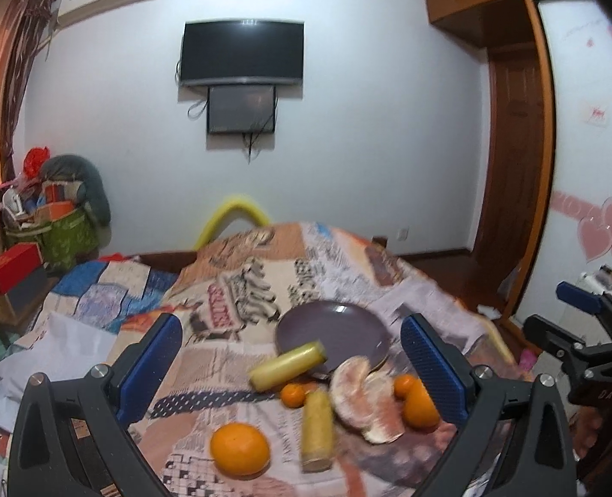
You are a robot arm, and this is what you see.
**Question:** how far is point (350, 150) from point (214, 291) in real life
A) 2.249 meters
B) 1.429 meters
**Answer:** B

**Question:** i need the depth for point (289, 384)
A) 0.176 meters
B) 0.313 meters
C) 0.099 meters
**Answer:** B

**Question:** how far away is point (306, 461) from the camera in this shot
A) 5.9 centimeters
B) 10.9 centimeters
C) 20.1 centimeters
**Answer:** C

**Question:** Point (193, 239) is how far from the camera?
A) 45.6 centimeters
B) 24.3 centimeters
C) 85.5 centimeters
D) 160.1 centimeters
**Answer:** D

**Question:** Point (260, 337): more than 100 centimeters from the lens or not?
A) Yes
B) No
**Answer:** B

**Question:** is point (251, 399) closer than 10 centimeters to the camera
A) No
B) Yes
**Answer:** A

